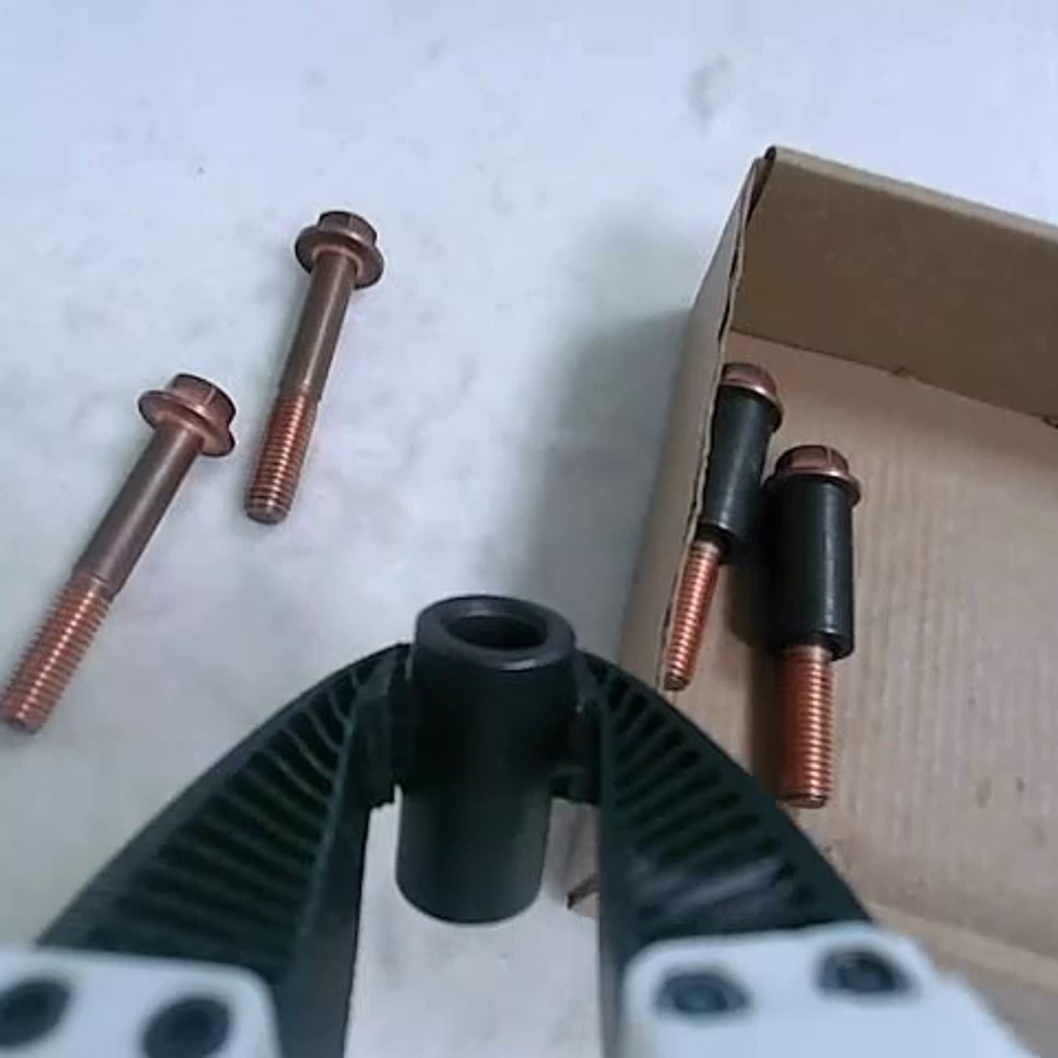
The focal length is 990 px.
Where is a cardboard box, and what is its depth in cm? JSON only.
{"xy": [953, 265], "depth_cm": 21.7}
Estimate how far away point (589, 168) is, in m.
0.279
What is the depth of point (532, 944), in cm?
18.1
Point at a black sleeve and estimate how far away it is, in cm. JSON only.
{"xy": [486, 772], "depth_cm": 11.9}
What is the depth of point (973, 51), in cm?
33.5
